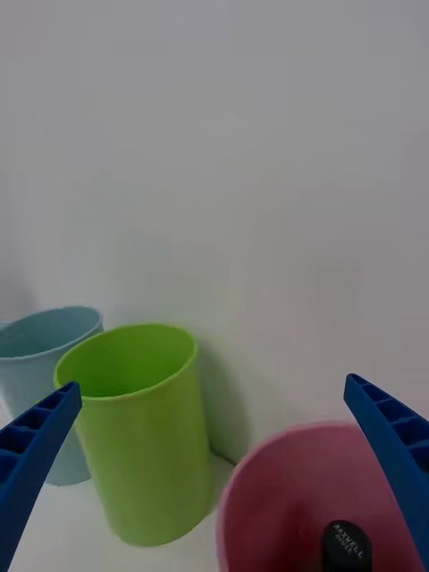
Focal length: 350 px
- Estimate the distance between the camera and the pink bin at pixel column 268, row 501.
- About 27.0 centimeters from the camera.
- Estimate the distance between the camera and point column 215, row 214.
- About 38.0 centimeters from the camera.
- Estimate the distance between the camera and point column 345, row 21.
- About 24.5 centimeters from the camera.
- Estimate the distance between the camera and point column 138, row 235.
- About 48.8 centimeters from the camera.
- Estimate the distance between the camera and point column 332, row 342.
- About 33.3 centimeters from the camera.
